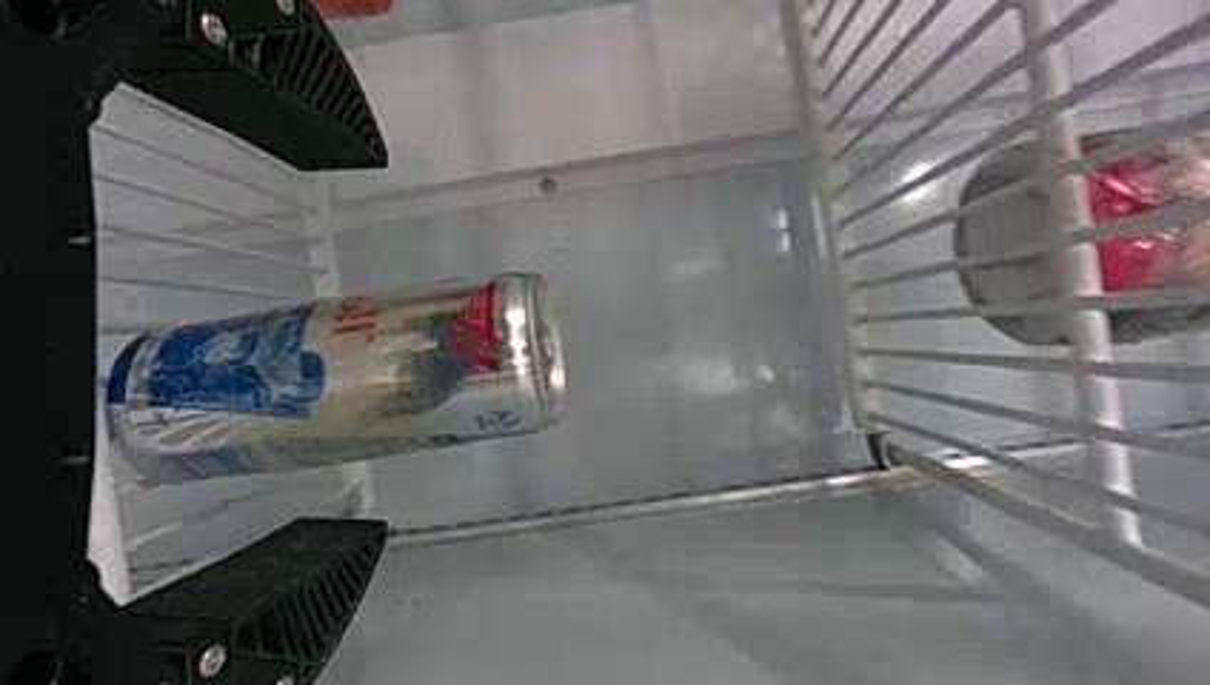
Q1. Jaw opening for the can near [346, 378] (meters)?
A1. ~0.05 meters

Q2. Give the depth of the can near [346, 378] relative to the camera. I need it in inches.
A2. ~7 inches

